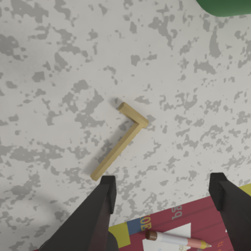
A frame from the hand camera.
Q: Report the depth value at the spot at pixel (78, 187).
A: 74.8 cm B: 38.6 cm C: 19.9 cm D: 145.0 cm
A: C
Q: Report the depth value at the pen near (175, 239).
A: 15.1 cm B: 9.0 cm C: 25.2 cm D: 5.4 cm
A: C
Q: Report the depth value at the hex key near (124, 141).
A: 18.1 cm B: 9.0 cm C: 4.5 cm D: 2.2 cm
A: A
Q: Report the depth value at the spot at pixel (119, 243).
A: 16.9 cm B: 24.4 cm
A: B
